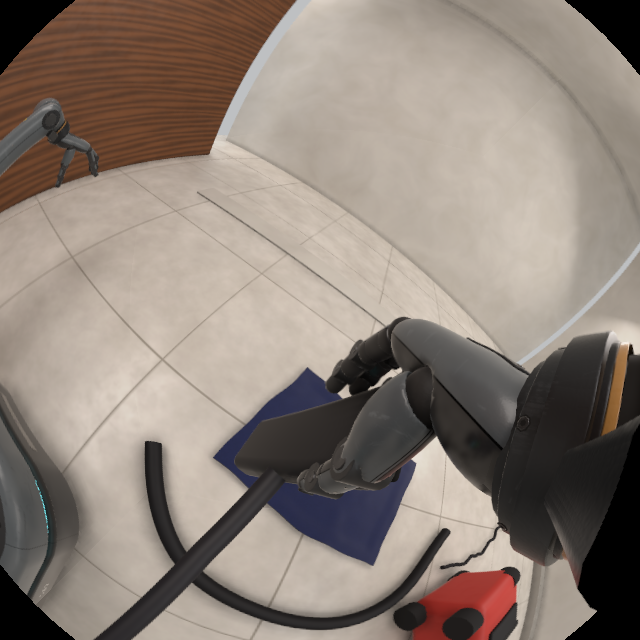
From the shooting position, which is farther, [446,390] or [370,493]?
[370,493]

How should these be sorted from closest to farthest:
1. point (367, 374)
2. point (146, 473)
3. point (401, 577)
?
point (367, 374) → point (146, 473) → point (401, 577)

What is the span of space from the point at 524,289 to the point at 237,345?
8.067 feet

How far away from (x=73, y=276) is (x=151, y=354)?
0.383 meters

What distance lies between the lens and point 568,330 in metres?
1.478

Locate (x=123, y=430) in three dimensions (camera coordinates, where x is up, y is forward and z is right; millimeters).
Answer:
(-230, 351, -410)

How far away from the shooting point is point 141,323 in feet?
1.692

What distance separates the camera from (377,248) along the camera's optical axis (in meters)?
1.750

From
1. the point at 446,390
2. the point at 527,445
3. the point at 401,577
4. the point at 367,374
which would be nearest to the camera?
the point at 527,445

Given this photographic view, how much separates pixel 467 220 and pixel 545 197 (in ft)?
2.700

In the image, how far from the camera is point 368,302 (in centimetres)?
113.8

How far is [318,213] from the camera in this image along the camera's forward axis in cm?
159.3

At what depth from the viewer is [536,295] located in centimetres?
169.4

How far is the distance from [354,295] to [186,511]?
1.021 meters

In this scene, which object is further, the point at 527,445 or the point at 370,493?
the point at 370,493

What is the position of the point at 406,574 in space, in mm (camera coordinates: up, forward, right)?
(-739, 390, 251)

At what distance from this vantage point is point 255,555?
32.2cm

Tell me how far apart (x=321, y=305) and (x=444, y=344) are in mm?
872

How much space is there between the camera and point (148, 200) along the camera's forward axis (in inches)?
31.30

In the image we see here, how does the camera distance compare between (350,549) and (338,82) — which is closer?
(350,549)

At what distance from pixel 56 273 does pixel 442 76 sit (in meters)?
2.547

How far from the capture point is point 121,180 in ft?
2.532

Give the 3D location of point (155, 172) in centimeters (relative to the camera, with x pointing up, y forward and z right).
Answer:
(81.5, 94.8, -90.9)
